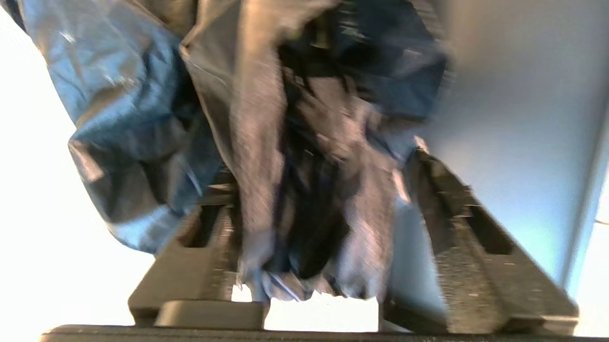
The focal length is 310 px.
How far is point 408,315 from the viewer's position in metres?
0.465

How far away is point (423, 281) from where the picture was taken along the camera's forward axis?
44.5 cm
